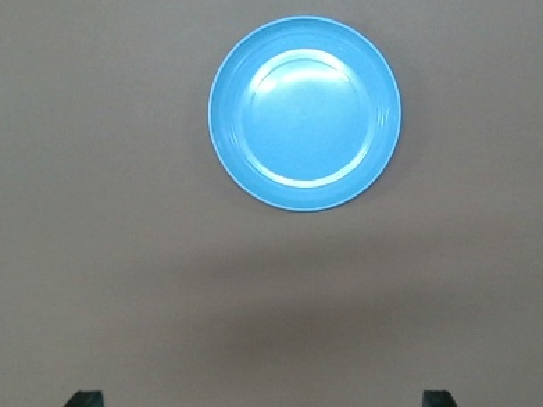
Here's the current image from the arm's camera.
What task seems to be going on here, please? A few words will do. Possibly reaching for a plate
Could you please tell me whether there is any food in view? No, there is no food in view.
Give the lateral move that would center the gripper on the blue plate at pixel [306, 113]. right by 1.7 centimetres
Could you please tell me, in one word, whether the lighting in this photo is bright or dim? Dim
